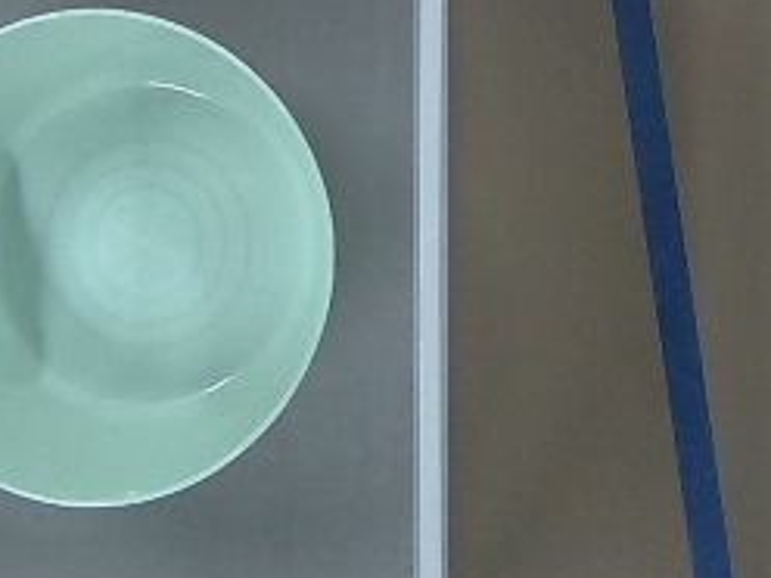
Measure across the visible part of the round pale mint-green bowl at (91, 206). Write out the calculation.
Physical size: about 12.1 cm
Edge pixels: (94, 10), (94, 504)
Size in pixels = 504 - 10 = 494 px
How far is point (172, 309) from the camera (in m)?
0.392
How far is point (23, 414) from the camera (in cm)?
38.1
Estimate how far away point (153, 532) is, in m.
0.390
